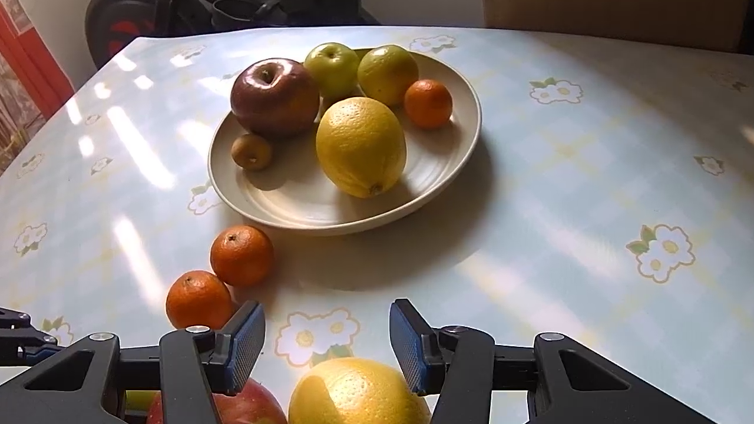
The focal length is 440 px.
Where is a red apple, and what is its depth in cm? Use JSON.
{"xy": [273, 98], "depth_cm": 30.4}
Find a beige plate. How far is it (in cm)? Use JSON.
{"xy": [293, 196], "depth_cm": 30.2}
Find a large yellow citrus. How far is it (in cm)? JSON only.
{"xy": [345, 393], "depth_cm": 15.6}
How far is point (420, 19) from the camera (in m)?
1.074
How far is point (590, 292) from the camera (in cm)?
20.4
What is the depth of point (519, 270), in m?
0.227
